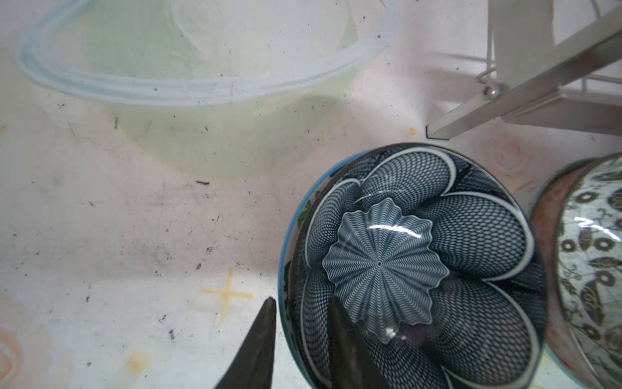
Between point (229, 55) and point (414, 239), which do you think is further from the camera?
point (229, 55)

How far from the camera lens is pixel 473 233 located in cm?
11.6

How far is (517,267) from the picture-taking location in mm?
104

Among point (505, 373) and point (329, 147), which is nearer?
point (505, 373)

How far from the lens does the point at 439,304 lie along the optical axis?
0.398 ft

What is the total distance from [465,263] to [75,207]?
0.784ft

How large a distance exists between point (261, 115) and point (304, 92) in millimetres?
37

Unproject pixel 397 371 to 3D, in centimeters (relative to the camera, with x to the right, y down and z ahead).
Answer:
(4.5, 8.2, 10.4)

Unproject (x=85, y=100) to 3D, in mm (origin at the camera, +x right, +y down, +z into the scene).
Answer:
(-149, -55, 149)

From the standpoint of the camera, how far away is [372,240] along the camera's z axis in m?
0.127

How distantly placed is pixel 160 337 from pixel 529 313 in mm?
200

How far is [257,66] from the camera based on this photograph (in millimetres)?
166

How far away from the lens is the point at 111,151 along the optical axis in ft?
0.483

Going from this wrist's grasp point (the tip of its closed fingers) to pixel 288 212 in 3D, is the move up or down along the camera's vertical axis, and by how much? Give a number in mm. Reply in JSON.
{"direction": "up", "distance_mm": 34}

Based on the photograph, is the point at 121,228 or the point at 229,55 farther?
the point at 229,55

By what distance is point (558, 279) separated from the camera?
0.097m

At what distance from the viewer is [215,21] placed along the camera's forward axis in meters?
0.166

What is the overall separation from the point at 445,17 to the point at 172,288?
0.963 feet

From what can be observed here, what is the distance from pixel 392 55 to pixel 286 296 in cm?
18.8

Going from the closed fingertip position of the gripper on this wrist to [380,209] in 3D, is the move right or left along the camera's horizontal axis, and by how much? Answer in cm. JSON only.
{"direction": "right", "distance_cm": 4.4}

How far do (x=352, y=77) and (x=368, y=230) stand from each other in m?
0.115

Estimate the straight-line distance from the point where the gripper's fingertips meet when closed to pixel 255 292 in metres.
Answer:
0.064

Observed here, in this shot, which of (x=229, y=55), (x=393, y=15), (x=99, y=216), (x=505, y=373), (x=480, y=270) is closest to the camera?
(x=505, y=373)

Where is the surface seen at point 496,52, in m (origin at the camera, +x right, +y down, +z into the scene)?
(0.119, -0.078, 0.134)

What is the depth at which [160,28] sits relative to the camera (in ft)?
0.526

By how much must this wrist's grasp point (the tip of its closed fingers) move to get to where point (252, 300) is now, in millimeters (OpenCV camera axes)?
(-33, 20, 53)

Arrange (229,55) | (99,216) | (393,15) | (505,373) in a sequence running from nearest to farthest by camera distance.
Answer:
(505,373), (99,216), (229,55), (393,15)
